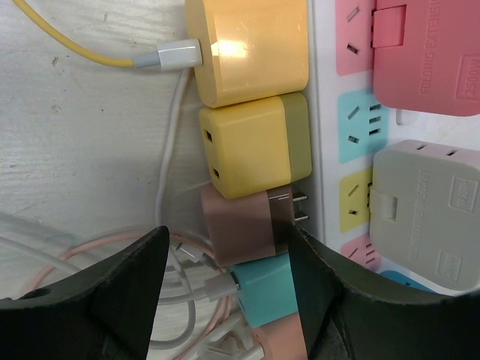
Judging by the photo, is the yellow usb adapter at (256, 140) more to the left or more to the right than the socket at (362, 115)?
left

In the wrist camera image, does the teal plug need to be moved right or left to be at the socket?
right

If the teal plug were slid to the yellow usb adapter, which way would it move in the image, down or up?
up

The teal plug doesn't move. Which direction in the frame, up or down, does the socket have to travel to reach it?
down

